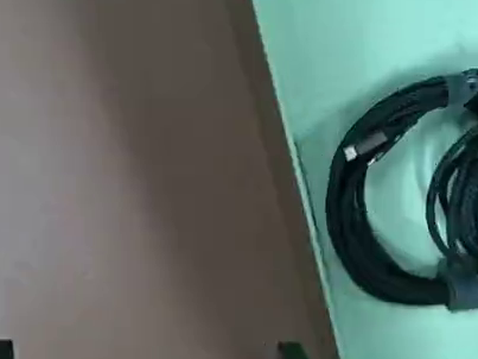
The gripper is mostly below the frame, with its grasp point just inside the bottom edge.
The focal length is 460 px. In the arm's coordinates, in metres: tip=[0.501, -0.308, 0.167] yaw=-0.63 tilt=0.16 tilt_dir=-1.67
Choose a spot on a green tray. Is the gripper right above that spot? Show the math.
Green tray: at (375, 0)
Going straight down, the gripper lands at: (144, 208)
Error right in the image: about 0.151 m
Error up in the image: about 0.136 m
Image right, in the arm's axes = (cos(yaw), sin(yaw)) = (cos(-0.63), sin(-0.63)) = (0.808, -0.589)
Image up, in the arm's axes = (-sin(yaw), cos(yaw)) = (0.589, 0.808)
Move = error right * image right + error up * image up = 0.151 * (0.808, -0.589) + 0.136 * (0.589, 0.808) = (0.202, 0.021) m
Goal = tip + move = (0.501, -0.308) + (0.202, 0.021) = (0.703, -0.287) m
Distance to move = sqrt(0.202^2 + 0.021^2) = 0.203 m
Lined up (within 0.02 m)? 0.203 >= 0.02, so no
